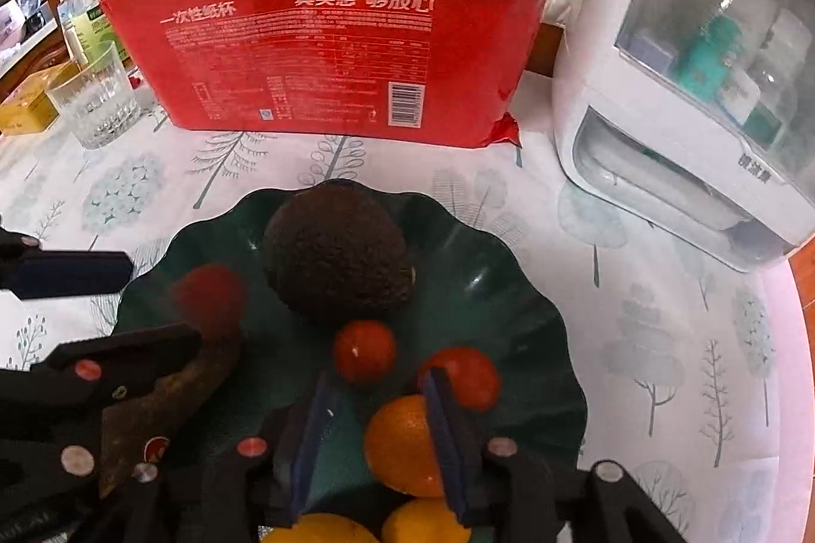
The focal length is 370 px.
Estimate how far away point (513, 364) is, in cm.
16.5
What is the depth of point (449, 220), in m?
0.190
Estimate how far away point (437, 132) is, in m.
0.240
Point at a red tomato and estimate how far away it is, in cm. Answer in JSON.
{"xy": [365, 346], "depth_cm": 14.8}
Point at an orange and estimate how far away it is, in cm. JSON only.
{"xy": [398, 446], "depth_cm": 12.2}
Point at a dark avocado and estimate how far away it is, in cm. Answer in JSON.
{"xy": [335, 252], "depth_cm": 14.5}
